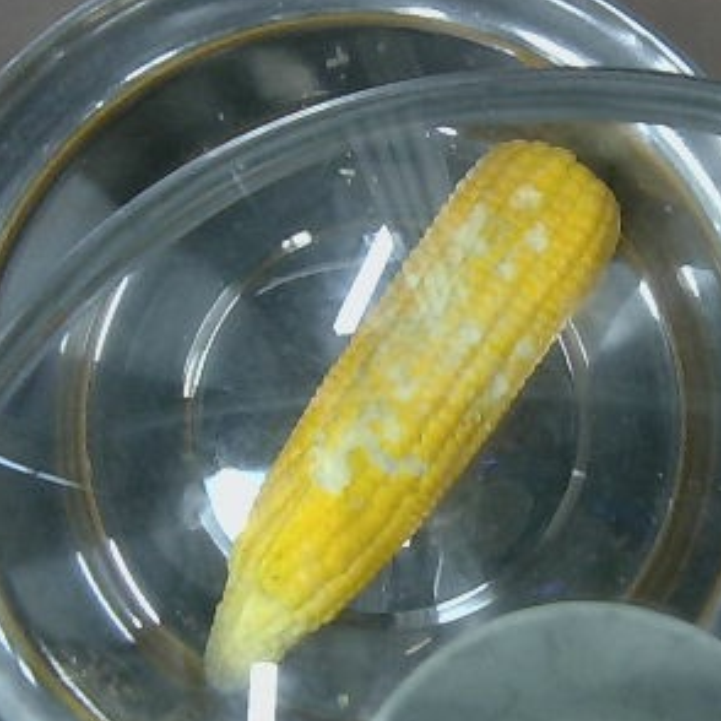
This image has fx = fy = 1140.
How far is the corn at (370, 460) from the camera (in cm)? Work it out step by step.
Physical size ≈ 18.0 cm
Endpoints: (217, 685), (577, 159)
Size in pixels = √((577 − 217)² + (685 − 159)²) = 637 px
Depth = focal length × physical size / size in pixels = 1140 × 18.0 / 637 = 32.2 cm
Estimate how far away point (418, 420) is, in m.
0.318
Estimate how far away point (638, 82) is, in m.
0.208
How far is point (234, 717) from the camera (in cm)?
31.3
